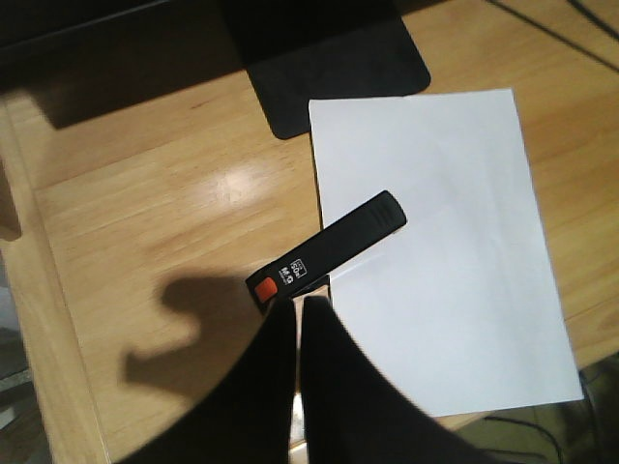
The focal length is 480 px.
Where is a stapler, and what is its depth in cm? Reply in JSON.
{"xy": [330, 253], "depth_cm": 38.1}
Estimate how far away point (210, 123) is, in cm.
48.2
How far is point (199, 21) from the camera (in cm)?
51.5
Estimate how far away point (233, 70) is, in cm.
49.9
